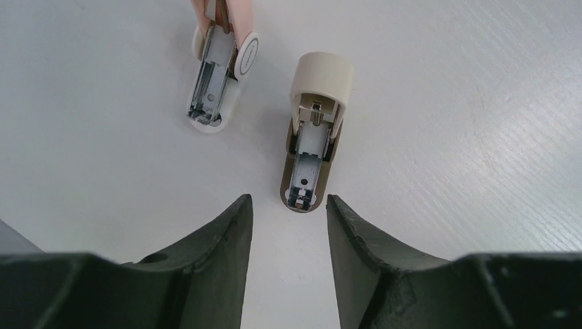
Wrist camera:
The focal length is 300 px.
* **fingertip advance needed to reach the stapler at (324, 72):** 3.3 cm
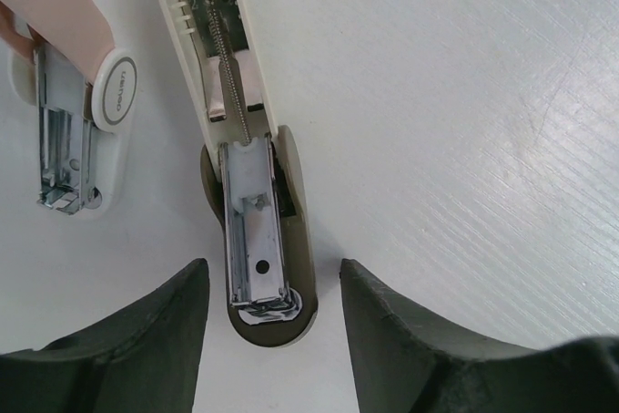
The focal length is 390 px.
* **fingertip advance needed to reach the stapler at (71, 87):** 2.2 cm
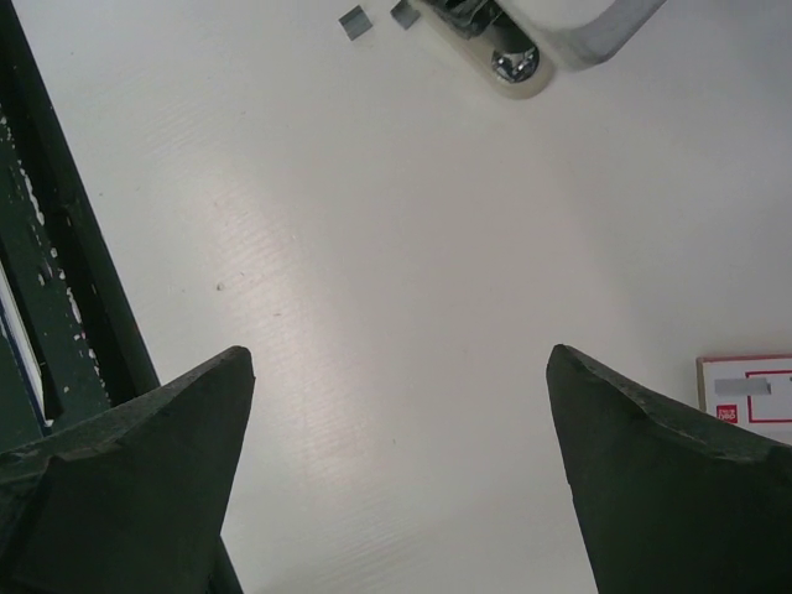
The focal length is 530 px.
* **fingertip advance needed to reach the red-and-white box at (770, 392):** 5.0 cm
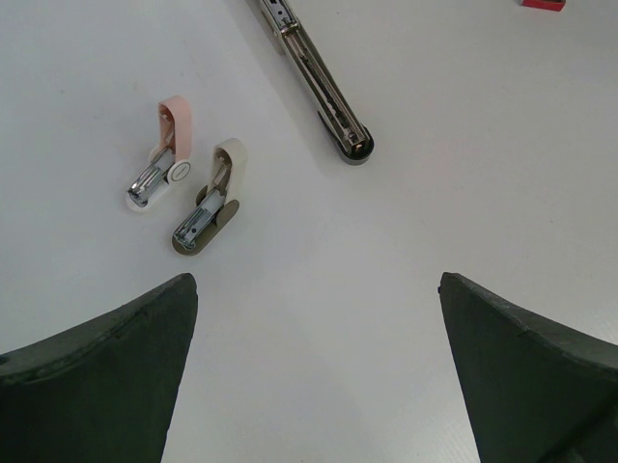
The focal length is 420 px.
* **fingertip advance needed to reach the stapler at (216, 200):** 15.9 cm
